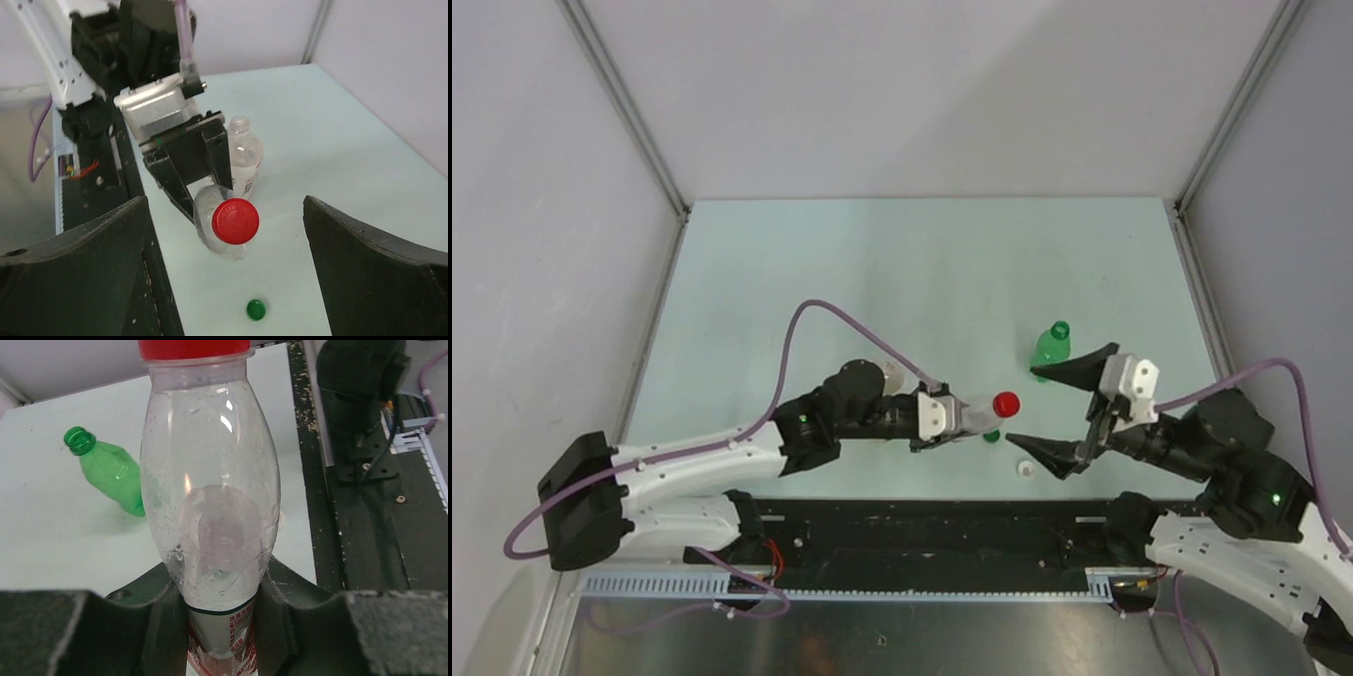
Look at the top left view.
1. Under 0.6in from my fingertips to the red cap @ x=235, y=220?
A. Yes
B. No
B
